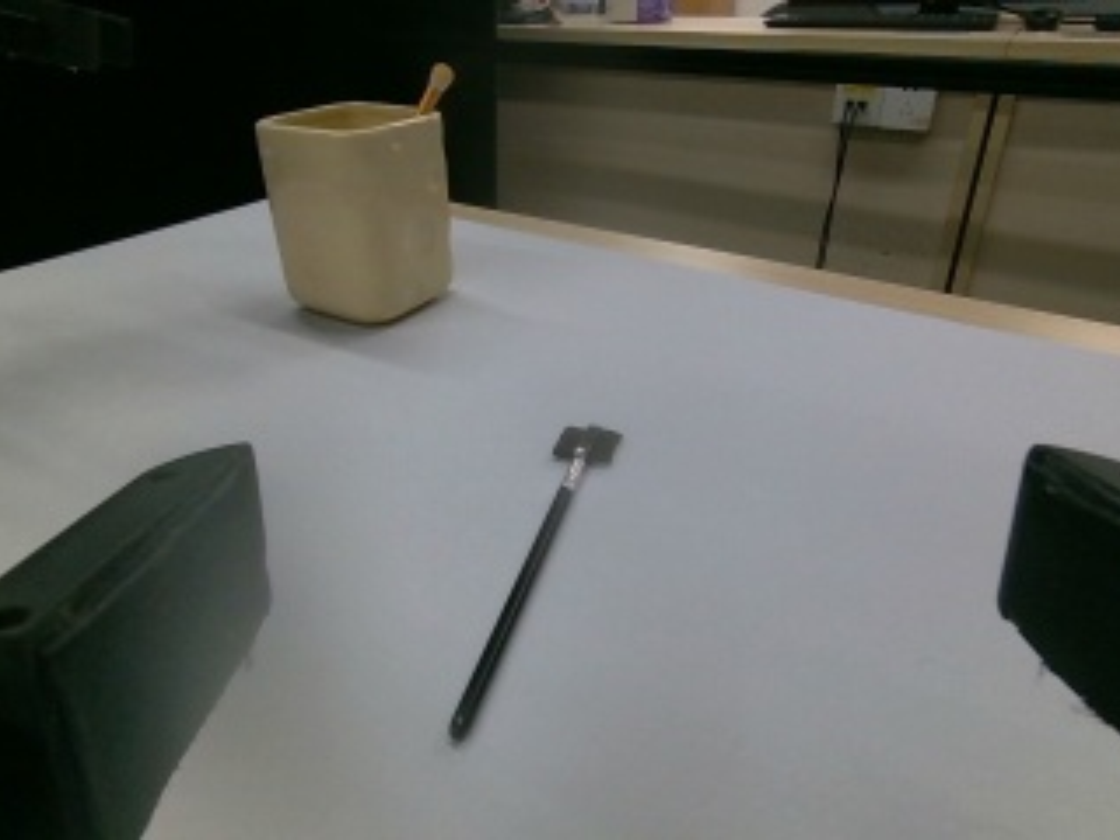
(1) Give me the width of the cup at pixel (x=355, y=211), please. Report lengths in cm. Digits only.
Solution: 9.8
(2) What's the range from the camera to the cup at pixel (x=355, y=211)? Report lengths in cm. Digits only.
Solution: 40.3
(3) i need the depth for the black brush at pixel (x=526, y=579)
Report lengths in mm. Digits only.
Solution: 254
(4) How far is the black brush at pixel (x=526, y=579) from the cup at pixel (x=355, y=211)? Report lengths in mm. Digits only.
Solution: 241
